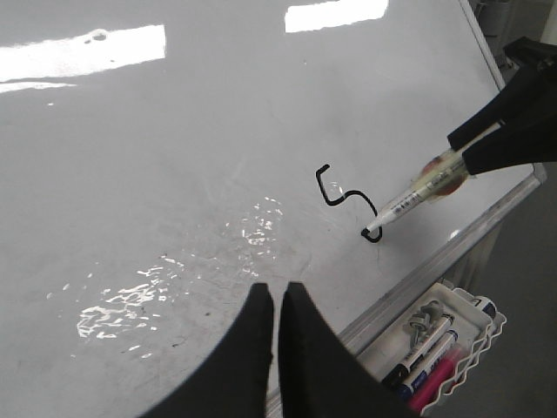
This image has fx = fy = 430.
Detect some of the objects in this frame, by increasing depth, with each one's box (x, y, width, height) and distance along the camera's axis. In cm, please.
- red marker: [407, 345, 59, 69]; 49.0 cm
- white plastic basket: [360, 283, 147, 133]; 55.5 cm

